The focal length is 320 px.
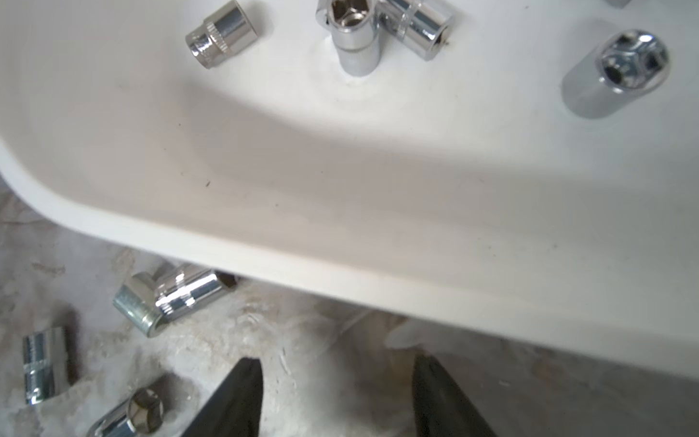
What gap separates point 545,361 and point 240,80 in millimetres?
150

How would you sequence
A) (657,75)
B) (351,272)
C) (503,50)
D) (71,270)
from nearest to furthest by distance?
1. (351,272)
2. (657,75)
3. (503,50)
4. (71,270)

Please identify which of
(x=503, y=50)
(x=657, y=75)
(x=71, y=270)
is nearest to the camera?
(x=657, y=75)

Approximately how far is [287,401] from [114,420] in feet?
0.209

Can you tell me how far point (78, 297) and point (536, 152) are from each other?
0.642 feet

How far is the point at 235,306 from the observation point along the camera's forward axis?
13.2 cm

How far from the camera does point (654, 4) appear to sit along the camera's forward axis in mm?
113

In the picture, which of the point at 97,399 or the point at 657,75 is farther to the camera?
the point at 97,399

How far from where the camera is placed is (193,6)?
0.130 metres

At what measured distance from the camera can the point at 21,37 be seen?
78mm

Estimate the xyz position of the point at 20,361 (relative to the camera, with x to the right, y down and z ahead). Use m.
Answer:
(-0.146, 0.059, 0.145)

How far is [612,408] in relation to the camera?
0.371 ft

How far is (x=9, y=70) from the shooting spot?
76 mm

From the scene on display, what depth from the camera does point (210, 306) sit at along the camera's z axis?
0.438ft

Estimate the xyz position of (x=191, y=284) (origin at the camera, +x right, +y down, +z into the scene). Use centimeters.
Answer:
(-5.8, 2.2, 11.9)

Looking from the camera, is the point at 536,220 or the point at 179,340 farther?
the point at 179,340

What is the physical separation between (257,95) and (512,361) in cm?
13.3

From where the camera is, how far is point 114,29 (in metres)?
0.100

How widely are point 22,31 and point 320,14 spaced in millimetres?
94

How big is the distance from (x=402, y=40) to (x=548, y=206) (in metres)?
0.076

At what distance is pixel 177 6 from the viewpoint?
0.125 meters

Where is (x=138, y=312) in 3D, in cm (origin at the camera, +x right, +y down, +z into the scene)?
(-8.0, 3.3, 12.3)

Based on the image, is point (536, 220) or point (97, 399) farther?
point (97, 399)
